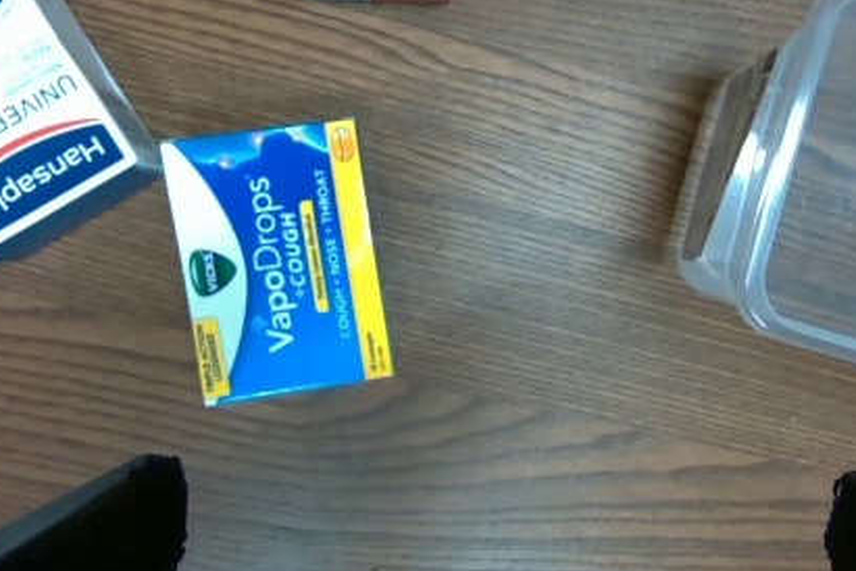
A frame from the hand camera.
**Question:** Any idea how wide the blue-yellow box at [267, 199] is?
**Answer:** 77 mm

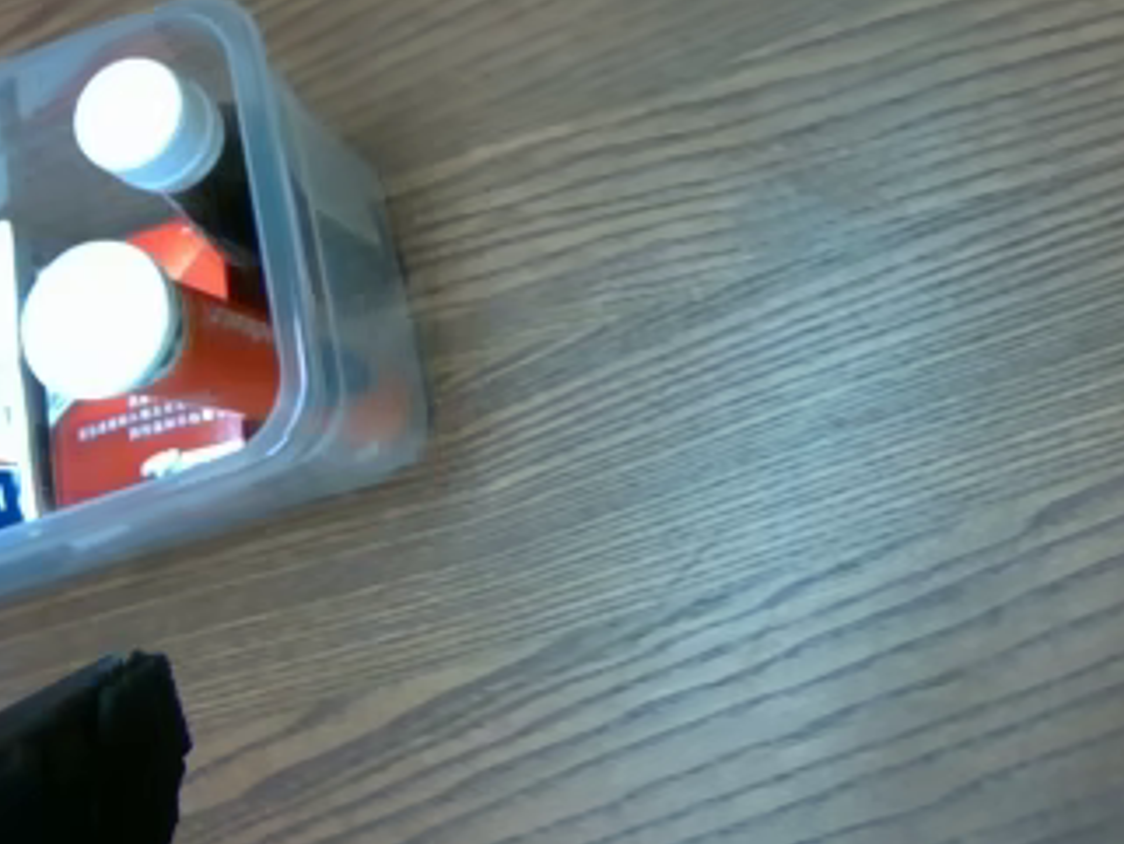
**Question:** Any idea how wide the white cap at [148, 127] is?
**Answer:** 34 mm

